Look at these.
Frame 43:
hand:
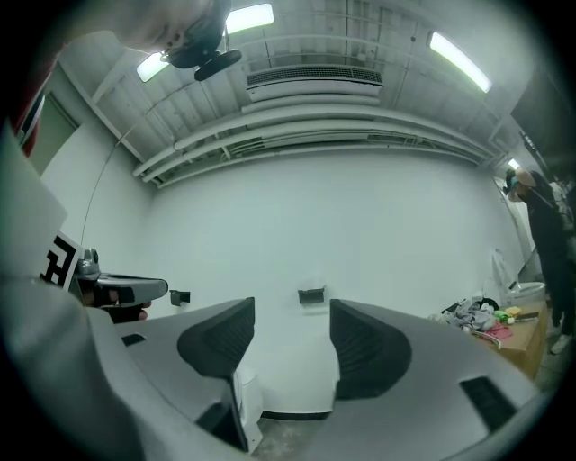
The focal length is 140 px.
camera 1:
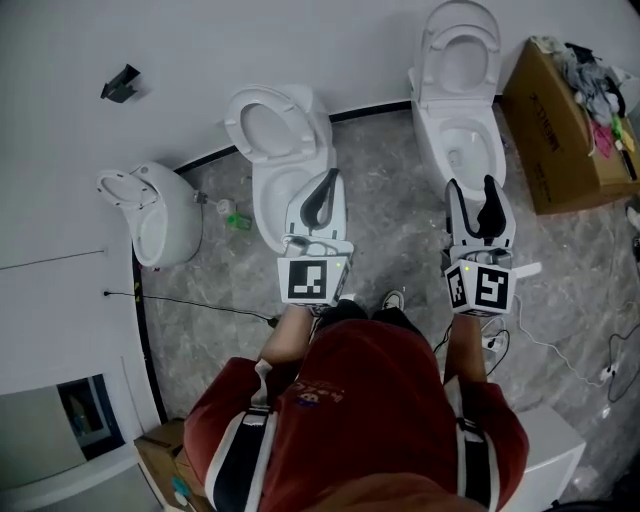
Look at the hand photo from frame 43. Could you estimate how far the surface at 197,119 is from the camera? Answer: 1.3 m
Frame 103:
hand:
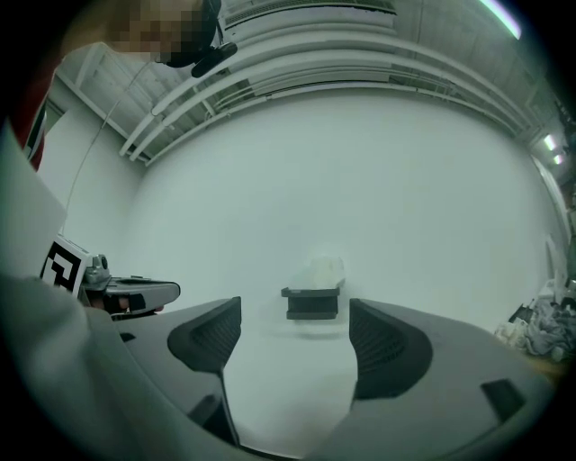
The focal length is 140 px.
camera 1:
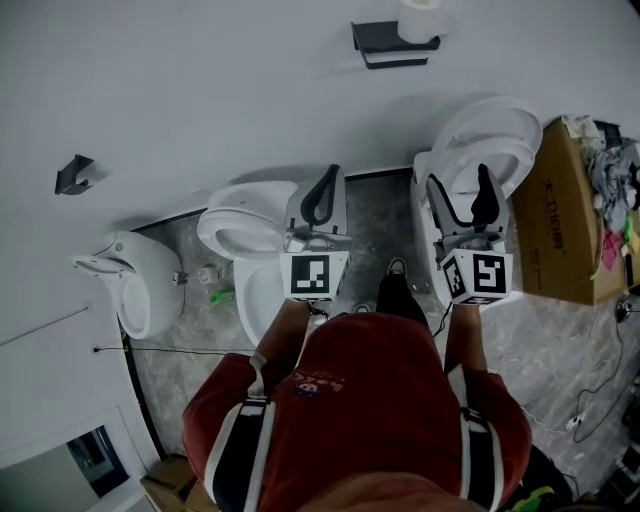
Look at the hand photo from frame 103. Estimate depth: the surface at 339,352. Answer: 0.4 m
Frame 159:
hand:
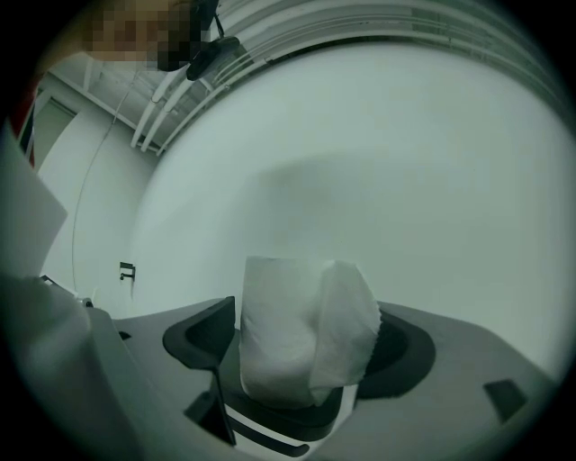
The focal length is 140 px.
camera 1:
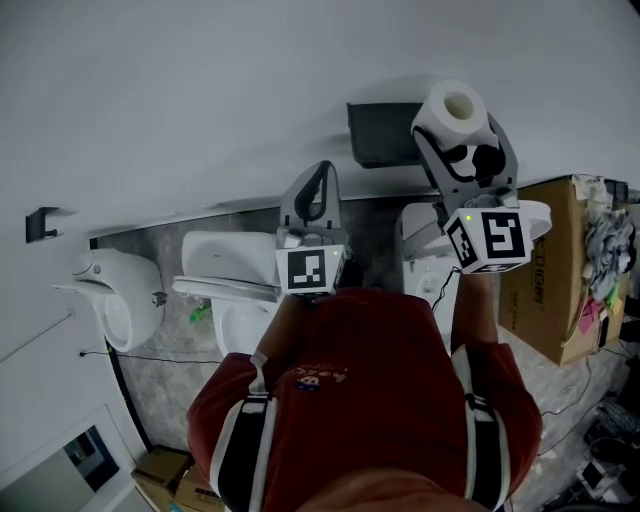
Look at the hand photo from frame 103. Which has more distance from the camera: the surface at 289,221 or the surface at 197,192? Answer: the surface at 197,192
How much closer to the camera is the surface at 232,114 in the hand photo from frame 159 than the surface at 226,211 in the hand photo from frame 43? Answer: 0.9 m
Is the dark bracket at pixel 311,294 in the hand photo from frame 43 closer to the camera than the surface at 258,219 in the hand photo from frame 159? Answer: no
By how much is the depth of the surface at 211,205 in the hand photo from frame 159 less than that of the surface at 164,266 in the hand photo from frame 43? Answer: 1.0 m
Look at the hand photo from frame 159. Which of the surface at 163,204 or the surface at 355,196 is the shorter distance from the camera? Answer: the surface at 355,196
